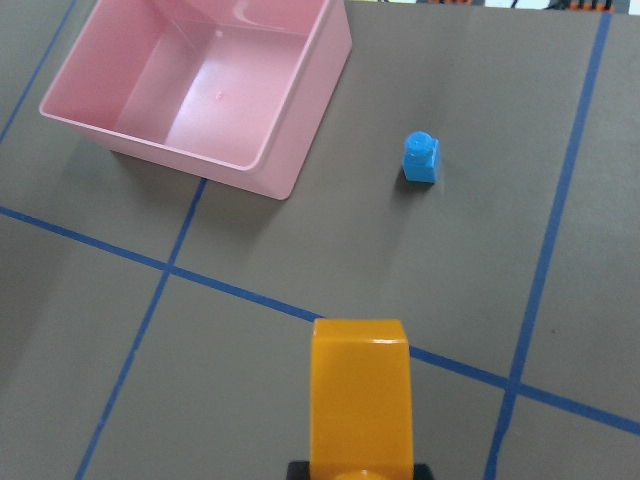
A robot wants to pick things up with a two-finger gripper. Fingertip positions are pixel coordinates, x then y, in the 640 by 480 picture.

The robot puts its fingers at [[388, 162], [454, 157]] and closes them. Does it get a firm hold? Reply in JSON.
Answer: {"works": true}

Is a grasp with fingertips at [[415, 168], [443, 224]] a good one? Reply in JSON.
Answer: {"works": false, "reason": "finger_hits_object"}

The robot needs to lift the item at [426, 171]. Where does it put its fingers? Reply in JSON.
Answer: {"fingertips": [[395, 158], [447, 160]]}

